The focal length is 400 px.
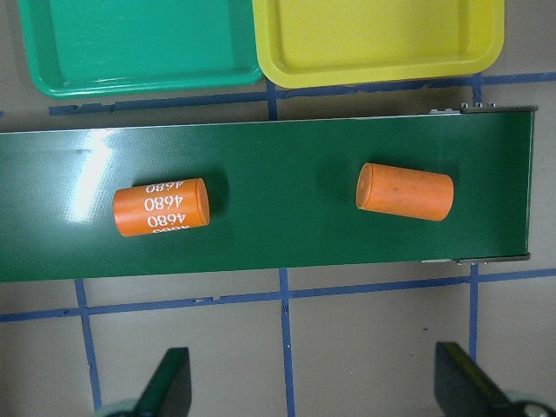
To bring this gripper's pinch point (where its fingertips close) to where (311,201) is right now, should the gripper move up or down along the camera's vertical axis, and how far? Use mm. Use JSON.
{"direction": "up", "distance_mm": 64}

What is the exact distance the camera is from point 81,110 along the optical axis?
0.45 metres

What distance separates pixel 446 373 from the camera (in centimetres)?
13.5

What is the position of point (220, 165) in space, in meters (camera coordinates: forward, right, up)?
(0.399, -0.059, 0.043)

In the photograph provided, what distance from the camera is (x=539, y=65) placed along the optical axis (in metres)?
0.46

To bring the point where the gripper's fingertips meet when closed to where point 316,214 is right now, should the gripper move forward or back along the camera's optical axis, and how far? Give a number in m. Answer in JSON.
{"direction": "forward", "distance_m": 0.250}

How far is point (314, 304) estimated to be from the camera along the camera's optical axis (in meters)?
0.50

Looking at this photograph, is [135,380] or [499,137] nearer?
[499,137]

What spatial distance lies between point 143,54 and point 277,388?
43.5 cm

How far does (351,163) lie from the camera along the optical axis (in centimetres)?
40.4

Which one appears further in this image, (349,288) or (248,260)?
(349,288)

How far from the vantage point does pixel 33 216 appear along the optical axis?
402mm

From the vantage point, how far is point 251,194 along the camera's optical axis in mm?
405

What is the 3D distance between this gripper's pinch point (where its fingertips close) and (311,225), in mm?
256

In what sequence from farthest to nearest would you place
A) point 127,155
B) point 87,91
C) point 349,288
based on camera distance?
point 349,288, point 87,91, point 127,155

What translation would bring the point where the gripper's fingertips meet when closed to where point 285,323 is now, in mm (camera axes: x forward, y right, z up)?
(346, -5, -86)

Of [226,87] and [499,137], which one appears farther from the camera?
[226,87]

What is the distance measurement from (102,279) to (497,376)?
0.52m

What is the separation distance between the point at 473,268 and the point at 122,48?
0.49 m

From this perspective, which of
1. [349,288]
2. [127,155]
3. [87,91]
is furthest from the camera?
[349,288]

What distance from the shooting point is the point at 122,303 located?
49.4 centimetres

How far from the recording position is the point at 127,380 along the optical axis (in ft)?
1.68

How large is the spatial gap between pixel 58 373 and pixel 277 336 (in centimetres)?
28.0

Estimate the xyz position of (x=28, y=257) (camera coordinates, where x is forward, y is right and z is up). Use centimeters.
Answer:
(40.7, -25.4, -5.0)

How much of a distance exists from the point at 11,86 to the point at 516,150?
541 mm

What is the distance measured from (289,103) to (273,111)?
0.02m

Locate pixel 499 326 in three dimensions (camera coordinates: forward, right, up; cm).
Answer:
(52.0, 28.3, -15.2)
